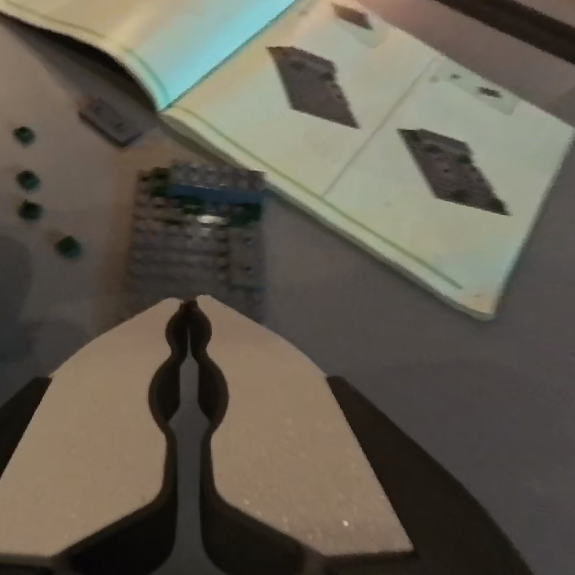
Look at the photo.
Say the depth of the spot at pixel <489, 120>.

Along the camera's viewing axis, the spot at pixel <489, 120> is 0.337 m out.

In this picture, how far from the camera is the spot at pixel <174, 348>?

The spot at pixel <174, 348> is at a depth of 0.104 m.

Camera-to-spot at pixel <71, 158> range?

Measured from the camera, the spot at pixel <71, 158> is 0.232 m away.

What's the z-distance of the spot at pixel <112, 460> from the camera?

The depth at the spot at pixel <112, 460> is 0.070 m.

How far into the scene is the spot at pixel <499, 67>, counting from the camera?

The camera is separated from the spot at pixel <499, 67> by 0.376 m.

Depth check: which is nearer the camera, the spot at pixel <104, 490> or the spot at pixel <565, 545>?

Between the spot at pixel <565, 545> and the spot at pixel <104, 490>, the nearer to the camera turns out to be the spot at pixel <104, 490>.

